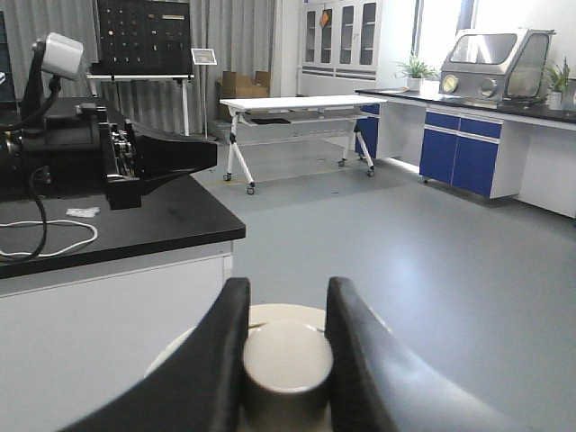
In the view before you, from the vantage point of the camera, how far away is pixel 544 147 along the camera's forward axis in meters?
3.34

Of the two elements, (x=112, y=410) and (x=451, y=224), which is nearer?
(x=112, y=410)

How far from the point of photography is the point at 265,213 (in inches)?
130.52

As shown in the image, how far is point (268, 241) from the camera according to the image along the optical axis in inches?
111.40

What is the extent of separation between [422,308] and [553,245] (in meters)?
1.33

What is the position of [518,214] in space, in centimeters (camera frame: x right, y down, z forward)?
(177.0, 10.5, 340.8)

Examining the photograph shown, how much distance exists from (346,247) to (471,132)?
1581 millimetres

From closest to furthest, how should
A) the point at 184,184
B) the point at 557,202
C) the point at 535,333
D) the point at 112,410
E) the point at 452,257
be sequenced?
the point at 112,410, the point at 184,184, the point at 535,333, the point at 452,257, the point at 557,202

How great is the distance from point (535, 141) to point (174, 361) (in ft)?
12.70

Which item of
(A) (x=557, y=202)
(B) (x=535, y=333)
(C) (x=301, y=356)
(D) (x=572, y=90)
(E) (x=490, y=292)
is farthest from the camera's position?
(A) (x=557, y=202)

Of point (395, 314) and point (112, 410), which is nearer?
point (112, 410)

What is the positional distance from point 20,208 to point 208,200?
42.1 cm

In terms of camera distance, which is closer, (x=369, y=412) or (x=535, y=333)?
(x=369, y=412)

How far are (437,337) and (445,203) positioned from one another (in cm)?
192.3

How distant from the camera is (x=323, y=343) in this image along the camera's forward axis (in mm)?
107

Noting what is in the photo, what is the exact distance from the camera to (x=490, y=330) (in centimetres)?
195.6

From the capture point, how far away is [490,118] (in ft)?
11.08

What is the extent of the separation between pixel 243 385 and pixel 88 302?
0.84 m

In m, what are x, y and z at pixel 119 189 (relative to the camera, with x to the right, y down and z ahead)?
(-0.123, -0.008, 0.328)

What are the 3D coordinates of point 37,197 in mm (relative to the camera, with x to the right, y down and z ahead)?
(-177, -2, 317)

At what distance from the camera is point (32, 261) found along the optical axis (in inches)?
30.26

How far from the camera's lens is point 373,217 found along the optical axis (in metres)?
3.28

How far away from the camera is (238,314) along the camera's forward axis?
0.09 m
